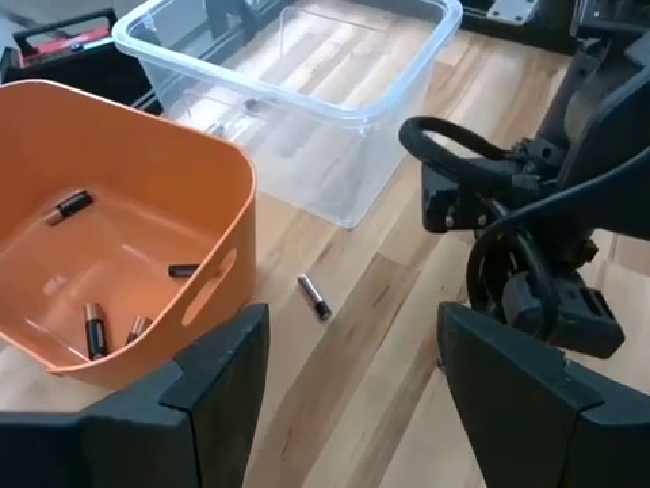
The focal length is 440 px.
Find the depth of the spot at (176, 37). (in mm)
It's roughly 451 mm from the lens.
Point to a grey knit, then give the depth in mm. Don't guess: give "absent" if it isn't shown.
absent
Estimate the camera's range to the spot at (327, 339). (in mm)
The depth is 356 mm.
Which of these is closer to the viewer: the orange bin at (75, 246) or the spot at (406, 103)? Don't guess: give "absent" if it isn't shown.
The spot at (406, 103) is closer to the camera.
